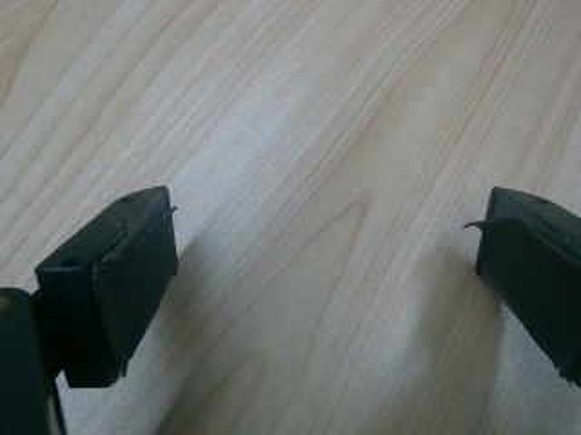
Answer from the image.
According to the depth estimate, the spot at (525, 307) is 7.7 cm from the camera.
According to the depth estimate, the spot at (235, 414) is 8.8 cm from the camera.
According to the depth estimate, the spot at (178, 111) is 12.4 cm from the camera.
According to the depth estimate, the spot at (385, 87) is 12.7 cm from the camera.
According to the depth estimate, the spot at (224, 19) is 14.1 cm from the camera.
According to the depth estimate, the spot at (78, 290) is 6.1 cm from the camera.
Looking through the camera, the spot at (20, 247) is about 10.6 cm away.
